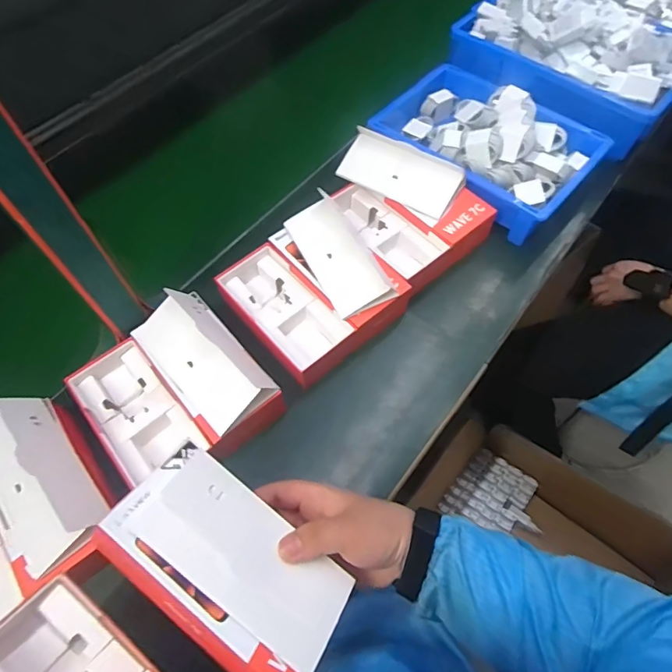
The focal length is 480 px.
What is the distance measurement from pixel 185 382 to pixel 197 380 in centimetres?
1.5

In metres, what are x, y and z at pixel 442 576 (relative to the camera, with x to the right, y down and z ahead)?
(0.087, 0.197, 0.389)

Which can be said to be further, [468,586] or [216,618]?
[468,586]

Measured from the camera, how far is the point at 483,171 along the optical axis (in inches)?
27.27

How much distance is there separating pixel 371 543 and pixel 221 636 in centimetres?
12.8

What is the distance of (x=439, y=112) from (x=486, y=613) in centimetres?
73.5

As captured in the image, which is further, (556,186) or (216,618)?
(556,186)

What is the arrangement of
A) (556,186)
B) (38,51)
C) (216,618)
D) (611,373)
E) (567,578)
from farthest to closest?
(38,51) → (611,373) → (556,186) → (567,578) → (216,618)

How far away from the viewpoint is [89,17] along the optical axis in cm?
127.1

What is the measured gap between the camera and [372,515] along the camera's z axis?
397 millimetres

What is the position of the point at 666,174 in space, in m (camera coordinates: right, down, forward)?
(1.180, -0.578, 1.701)

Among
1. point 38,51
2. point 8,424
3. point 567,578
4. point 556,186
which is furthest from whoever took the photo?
point 38,51

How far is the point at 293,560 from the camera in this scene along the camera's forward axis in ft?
1.21

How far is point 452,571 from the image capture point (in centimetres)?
38.9

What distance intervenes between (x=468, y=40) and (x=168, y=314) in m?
0.70

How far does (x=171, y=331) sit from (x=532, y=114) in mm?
615

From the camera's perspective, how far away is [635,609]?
34.5 cm

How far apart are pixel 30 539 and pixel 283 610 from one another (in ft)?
0.87

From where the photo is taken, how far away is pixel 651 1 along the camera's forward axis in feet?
2.79

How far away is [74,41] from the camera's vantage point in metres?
1.25

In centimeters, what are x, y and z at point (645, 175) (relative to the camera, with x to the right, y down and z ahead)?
(112.4, -58.1, 172.5)

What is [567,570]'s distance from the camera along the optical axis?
1.238ft

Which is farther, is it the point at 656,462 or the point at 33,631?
the point at 656,462
